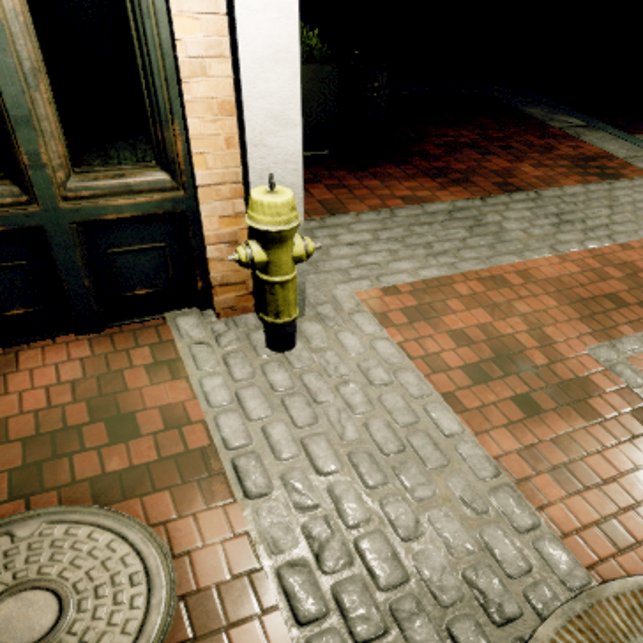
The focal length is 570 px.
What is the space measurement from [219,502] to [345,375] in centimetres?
110

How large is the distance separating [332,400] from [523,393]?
3.80 feet

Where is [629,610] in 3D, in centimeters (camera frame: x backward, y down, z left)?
(-205, 119, -127)

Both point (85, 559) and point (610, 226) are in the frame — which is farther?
point (610, 226)

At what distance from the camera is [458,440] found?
2.91 m

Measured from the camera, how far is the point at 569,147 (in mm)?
7346

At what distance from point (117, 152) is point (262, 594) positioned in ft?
8.18

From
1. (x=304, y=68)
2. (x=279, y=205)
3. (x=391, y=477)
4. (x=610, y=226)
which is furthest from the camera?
(x=304, y=68)

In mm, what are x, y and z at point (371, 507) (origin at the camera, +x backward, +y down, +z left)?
(-2543, 876, -238)

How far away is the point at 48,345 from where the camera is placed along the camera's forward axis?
12.0 ft

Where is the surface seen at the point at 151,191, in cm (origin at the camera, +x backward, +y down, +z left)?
(-349, -70, 93)

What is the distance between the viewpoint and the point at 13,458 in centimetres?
287

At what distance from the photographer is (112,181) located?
3409mm

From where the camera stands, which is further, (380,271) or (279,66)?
(380,271)

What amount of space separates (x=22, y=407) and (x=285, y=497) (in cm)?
155

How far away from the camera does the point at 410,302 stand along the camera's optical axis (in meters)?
4.10

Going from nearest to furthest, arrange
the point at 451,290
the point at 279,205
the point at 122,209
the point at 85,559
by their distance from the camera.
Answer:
1. the point at 85,559
2. the point at 279,205
3. the point at 122,209
4. the point at 451,290

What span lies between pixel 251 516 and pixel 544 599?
4.37 feet

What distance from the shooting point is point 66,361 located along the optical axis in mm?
3532

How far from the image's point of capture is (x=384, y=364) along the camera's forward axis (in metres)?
3.46

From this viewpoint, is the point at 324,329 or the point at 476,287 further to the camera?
the point at 476,287

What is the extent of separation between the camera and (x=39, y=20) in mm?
3058

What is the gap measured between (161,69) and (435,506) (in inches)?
101
